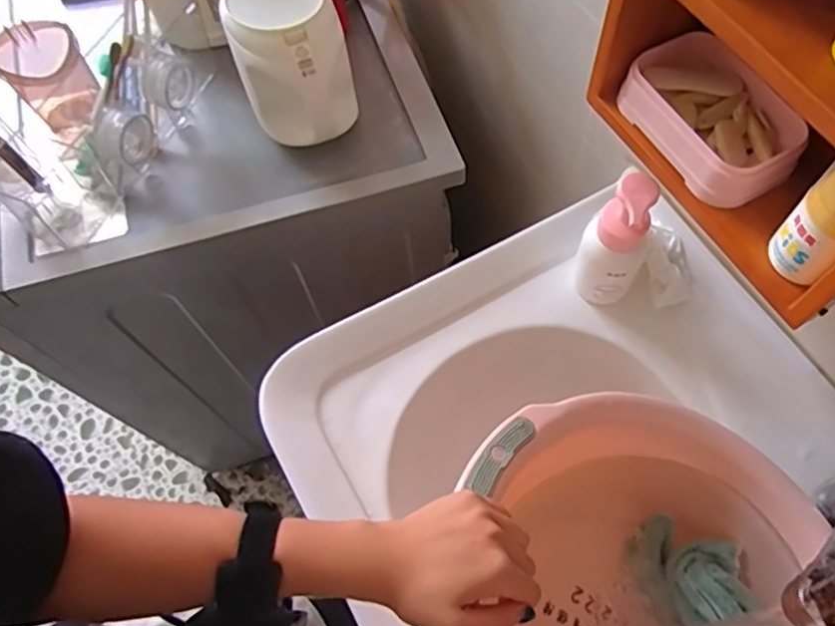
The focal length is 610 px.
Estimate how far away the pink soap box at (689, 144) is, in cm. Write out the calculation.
Opposite edges: (644, 52), (777, 186)
Actual size ≈ 14.2 cm
Size in pixels = √((777 - 644)² + (186 - 52)²) = 189 px
Distance from the camera = focal length × actual size / size in pixels = 610 × 14.2 / 189 = 45.8 cm
